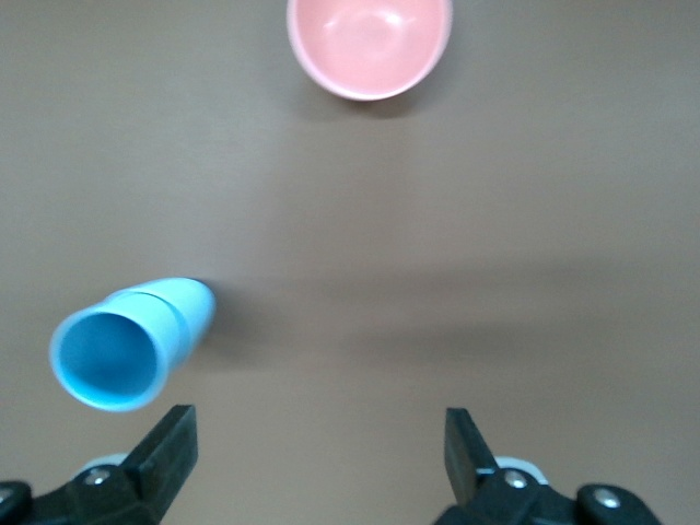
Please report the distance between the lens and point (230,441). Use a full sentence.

Point (230,441) sits 48.0 cm from the camera.

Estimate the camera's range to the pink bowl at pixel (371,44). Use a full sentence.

The distance from the camera to the pink bowl at pixel (371,44) is 40.0 cm.

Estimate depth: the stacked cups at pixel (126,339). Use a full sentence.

The stacked cups at pixel (126,339) appear at a camera distance of 37.0 cm.

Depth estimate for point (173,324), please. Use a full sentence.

The scene depth at point (173,324) is 33.5 cm.

